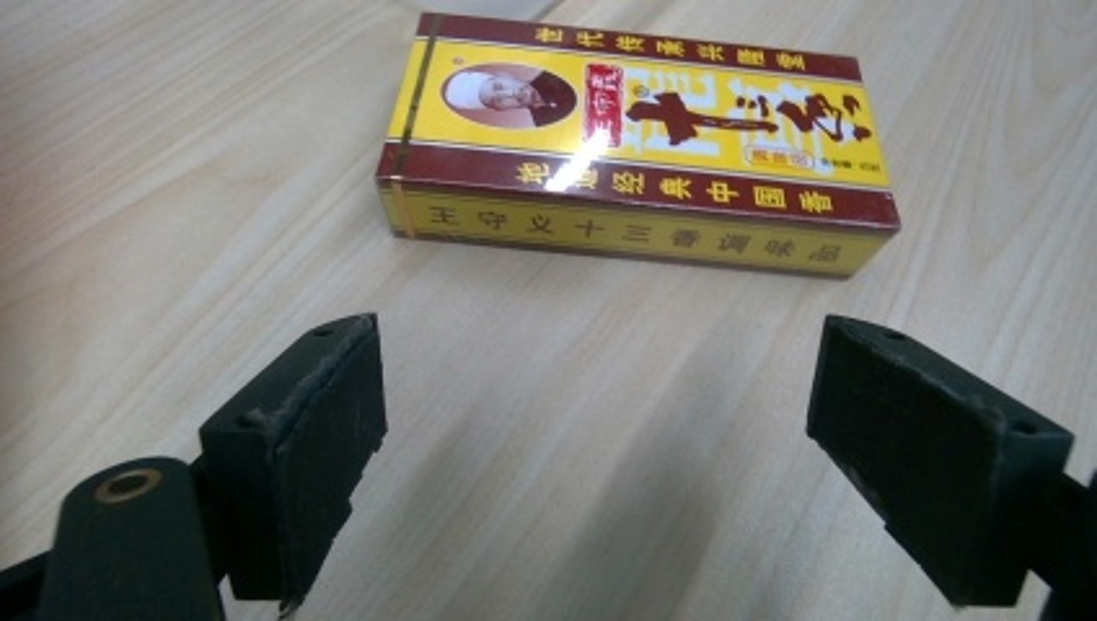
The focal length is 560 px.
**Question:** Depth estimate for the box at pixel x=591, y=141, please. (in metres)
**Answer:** 0.132

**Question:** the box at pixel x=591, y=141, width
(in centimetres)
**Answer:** 6.0

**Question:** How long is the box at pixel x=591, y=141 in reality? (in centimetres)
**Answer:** 11.8

